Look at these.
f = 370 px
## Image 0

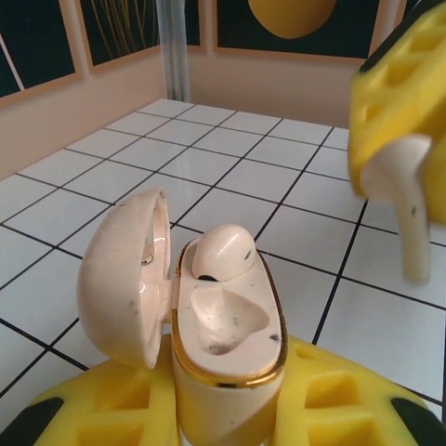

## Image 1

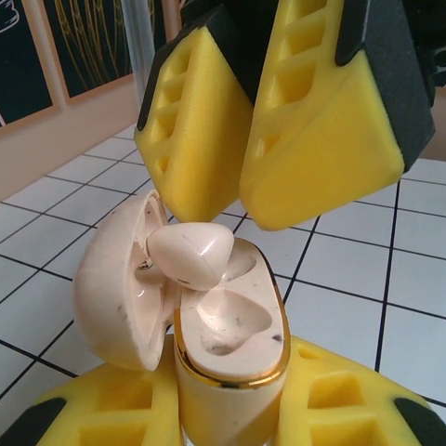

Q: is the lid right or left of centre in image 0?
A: left
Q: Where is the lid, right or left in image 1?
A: left
